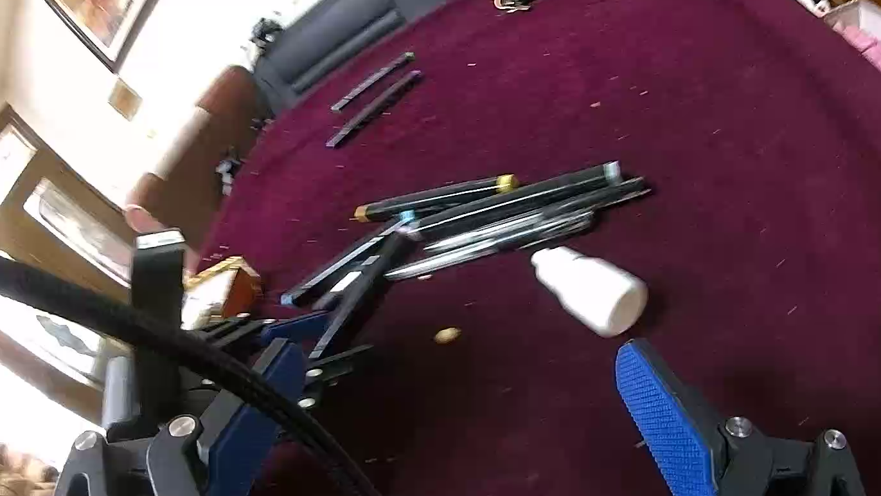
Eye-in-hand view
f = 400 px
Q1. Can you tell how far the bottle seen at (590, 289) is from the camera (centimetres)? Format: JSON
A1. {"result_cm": 17.0}

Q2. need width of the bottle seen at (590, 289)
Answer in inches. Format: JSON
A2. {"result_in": 1.2}

